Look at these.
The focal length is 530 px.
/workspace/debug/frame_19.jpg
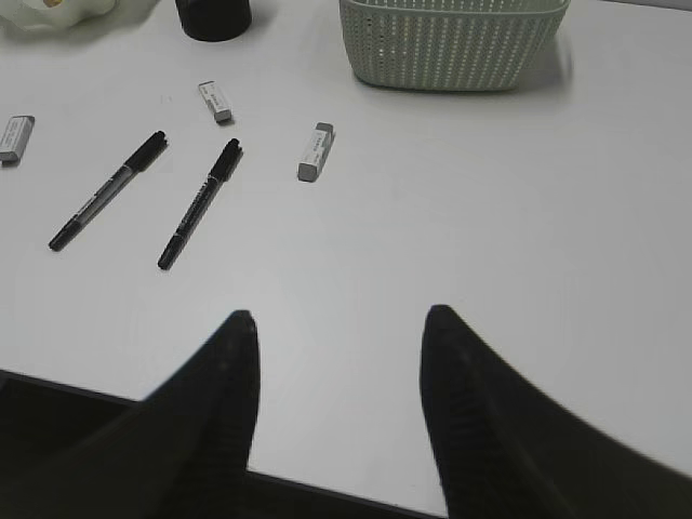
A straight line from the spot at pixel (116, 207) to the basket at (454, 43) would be 13 inches long.
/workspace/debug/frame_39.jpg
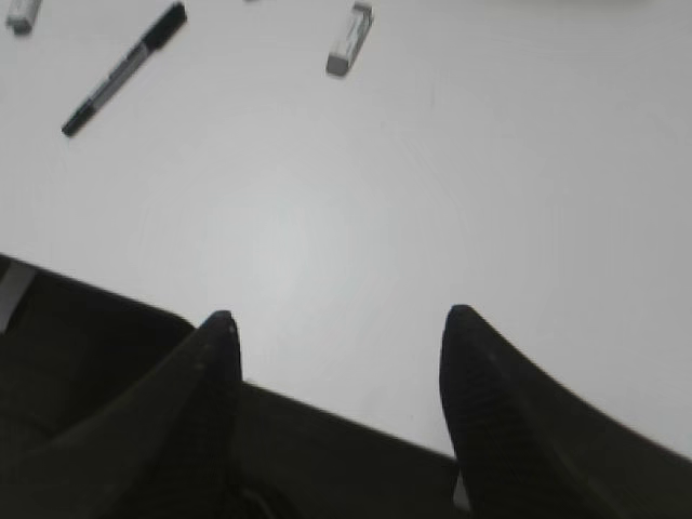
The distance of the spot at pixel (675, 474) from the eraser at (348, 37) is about 16 inches.
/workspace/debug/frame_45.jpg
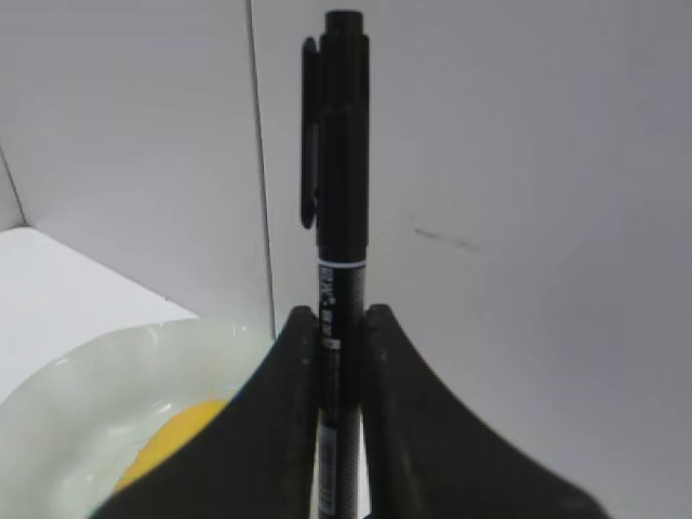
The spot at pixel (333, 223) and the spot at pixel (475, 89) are 7 inches apart.
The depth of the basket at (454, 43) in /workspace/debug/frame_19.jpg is 19 inches.
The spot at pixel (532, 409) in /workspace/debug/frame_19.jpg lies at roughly 3 inches from the camera.
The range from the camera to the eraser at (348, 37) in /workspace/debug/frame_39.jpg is 16 inches.
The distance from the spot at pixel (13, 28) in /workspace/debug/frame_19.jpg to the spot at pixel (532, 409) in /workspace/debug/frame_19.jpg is 27 inches.
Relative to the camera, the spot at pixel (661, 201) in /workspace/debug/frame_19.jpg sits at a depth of 17 inches.
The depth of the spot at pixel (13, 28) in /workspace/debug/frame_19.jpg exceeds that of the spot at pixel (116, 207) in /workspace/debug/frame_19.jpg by 6 inches.
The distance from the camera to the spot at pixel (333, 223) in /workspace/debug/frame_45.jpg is 4 inches.
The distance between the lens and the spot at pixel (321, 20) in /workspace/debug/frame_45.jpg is 12 inches.
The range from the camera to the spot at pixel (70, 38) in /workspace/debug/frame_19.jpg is 23 inches.
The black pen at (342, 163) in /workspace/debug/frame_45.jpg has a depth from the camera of 4 inches.
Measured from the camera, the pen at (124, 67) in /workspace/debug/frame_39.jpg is 16 inches away.
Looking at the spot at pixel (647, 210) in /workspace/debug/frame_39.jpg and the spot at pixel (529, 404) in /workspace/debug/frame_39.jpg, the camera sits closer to the spot at pixel (529, 404) in /workspace/debug/frame_39.jpg.
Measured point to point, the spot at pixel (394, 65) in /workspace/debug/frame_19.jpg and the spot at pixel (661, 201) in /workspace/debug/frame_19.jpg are 10 inches apart.
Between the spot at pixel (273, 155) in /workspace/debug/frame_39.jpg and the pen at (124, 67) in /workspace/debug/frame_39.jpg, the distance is 5 inches.
